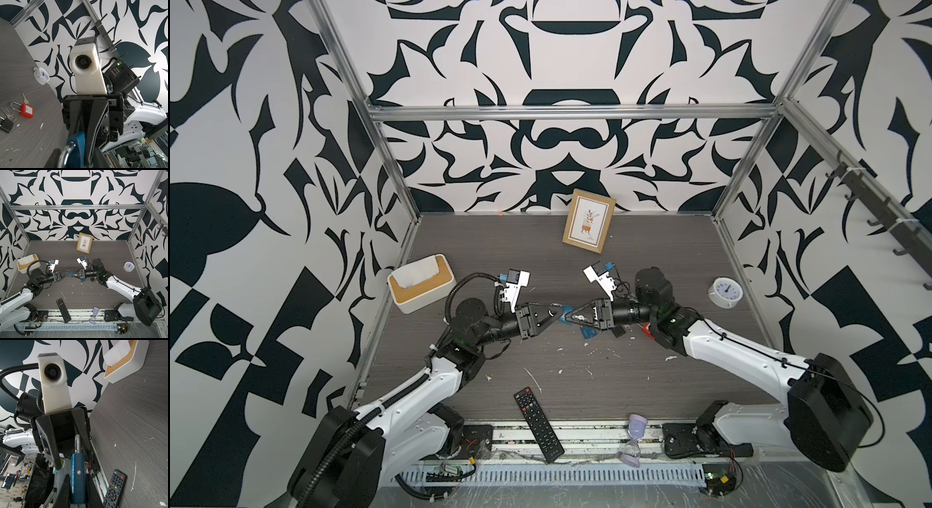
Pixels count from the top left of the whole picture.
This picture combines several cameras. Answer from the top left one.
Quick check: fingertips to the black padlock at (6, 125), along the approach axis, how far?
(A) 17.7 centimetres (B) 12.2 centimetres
(A) 17.7 centimetres
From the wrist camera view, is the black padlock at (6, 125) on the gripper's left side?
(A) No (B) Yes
(B) Yes
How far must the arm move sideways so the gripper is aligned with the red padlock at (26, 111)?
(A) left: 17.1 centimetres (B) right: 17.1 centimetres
(A) left: 17.1 centimetres
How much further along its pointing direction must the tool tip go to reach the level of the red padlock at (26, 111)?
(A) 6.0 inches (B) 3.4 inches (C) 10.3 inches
(C) 10.3 inches
